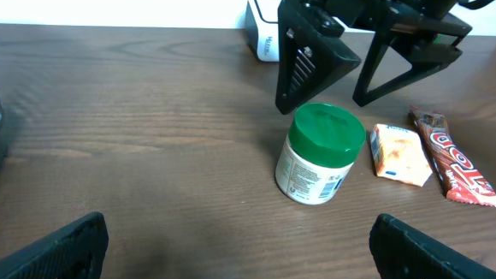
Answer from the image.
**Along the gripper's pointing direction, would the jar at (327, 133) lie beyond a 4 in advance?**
Yes

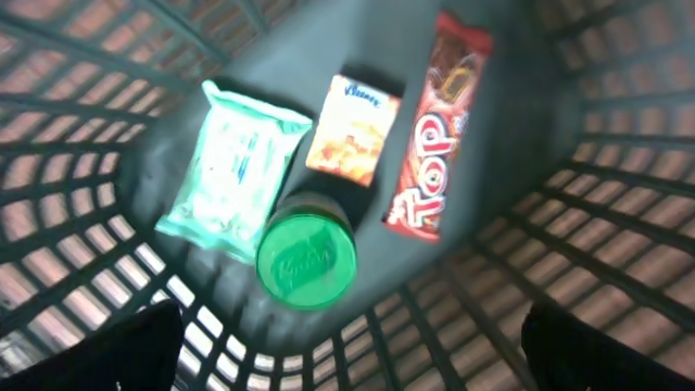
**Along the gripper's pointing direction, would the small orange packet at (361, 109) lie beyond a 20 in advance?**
No

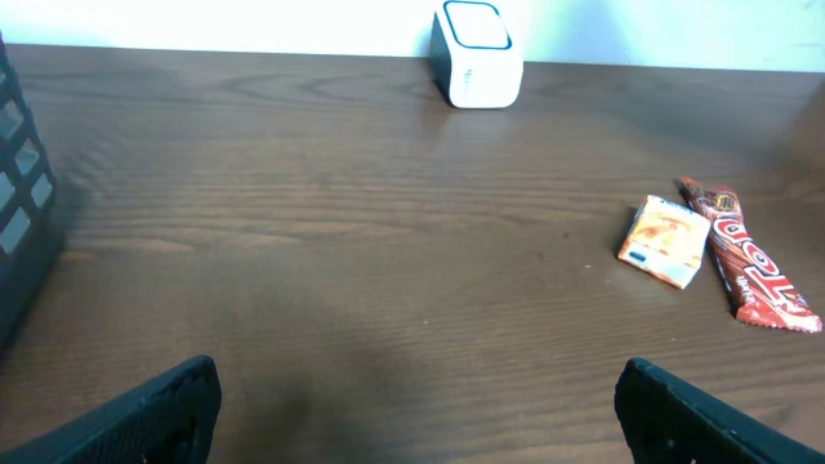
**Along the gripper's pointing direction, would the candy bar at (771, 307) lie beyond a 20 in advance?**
No

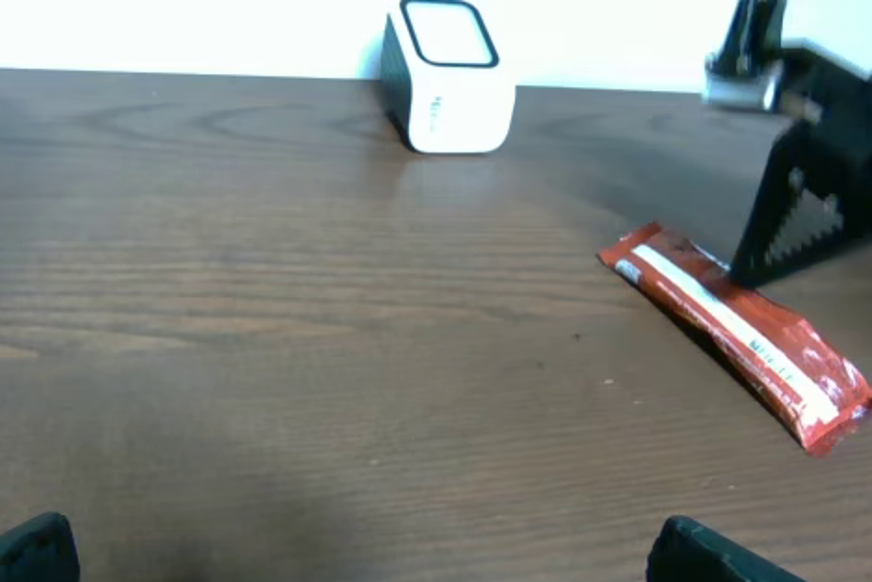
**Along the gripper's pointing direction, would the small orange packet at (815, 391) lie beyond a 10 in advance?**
No

